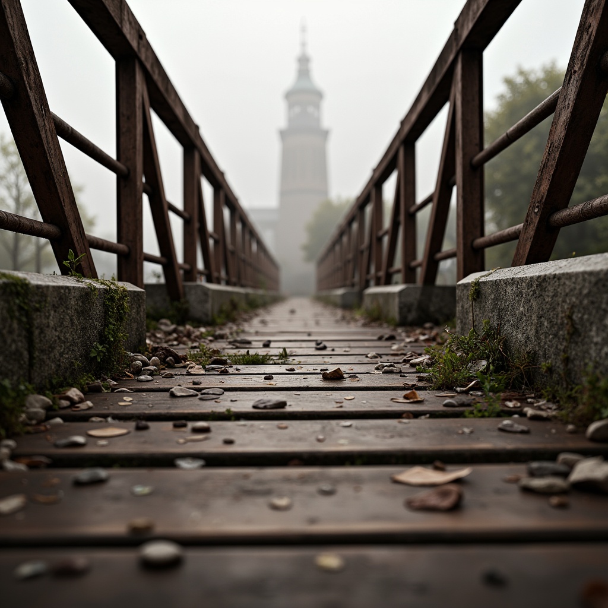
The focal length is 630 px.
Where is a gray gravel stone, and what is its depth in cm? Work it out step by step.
Position in the image: (545, 484)
Edge pixels: (517, 484), (569, 485)
Span in the image = √((569 - 517)² + (485 - 484)²) = 52 px
Physical span ≈ 9.6 cm
Depth = focal length · physical span / span in the image = 630 · 9.6 / 52 = 116.3 cm
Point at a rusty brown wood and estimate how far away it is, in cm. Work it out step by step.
Position in the image: (463, 161)
Edge pixels: (466, 275), (469, 48)
Span in the image = √((469 - 466)² + (275 - 48)²) = 227 px
Physical span ≈ 92.6 cm
Depth = focal length · physical span / span in the image = 630 · 92.6 / 227 = 257.0 cm
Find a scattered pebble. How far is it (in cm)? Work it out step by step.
Position in the image: (436, 499)
Edge pixels: (405, 504), (463, 494)
Span in the image = √((463 - 405)² + (504 - 494)²) = 59 px
Physical span ≈ 10.6 cm
Depth = focal length · physical span / span in the image = 630 · 10.6 / 59 = 113.2 cm
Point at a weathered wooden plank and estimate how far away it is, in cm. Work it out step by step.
Position in the image: (307, 446)
Edge pixels: (18, 446), (605, 446)
Span in the image = 605 - 18 = 587 px
Physical span ≈ 123.3 cm
Depth = focal length · physical span / span in the image = 630 · 123.3 / 587 = 132.3 cm
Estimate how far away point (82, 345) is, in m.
1.739
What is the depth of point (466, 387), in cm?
172.7
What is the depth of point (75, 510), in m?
1.117
